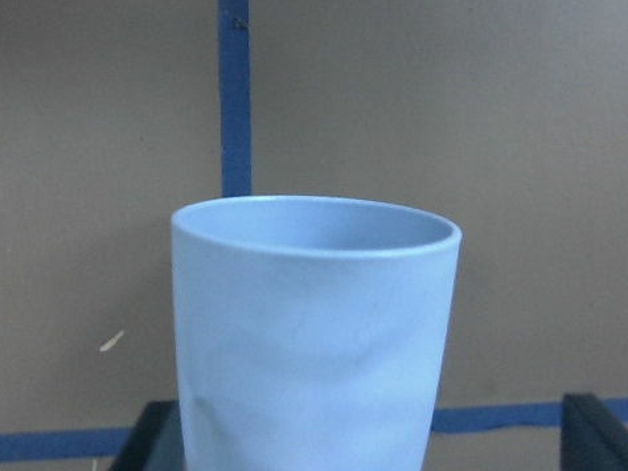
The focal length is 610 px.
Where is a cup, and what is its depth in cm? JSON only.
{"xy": [314, 299], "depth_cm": 14.1}
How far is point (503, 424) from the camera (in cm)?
23.2
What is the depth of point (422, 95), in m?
0.22
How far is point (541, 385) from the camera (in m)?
0.23
